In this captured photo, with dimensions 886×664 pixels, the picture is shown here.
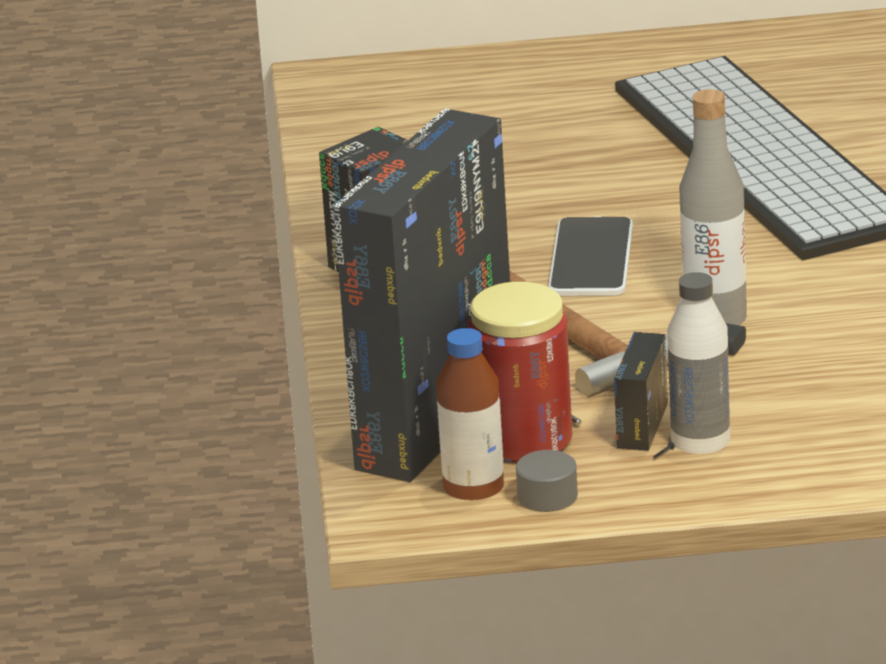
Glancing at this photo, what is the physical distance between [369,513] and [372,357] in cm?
13.7

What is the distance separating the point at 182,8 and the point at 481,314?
10.459 ft

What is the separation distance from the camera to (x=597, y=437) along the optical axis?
373.2cm

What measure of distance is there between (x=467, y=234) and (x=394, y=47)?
0.820 m

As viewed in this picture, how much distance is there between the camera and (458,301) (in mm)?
3698

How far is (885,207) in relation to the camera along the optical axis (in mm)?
4055

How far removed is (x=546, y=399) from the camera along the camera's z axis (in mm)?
3669

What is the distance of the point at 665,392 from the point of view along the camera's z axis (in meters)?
3.763

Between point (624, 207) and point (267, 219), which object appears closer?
point (624, 207)

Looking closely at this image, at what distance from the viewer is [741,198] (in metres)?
3.843

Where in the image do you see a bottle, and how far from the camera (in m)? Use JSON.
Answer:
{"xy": [469, 420], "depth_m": 3.609}

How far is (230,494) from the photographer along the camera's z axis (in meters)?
5.398

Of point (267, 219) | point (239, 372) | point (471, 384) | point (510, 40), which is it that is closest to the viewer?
point (471, 384)

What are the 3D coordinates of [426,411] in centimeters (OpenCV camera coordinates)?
(-1.5, 7.1, 368.1)

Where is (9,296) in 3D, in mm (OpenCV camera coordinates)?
(-622, -51, 5917)

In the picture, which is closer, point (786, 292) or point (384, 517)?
point (384, 517)

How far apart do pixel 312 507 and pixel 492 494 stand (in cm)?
111.1

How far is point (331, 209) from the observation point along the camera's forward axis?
4.007 m
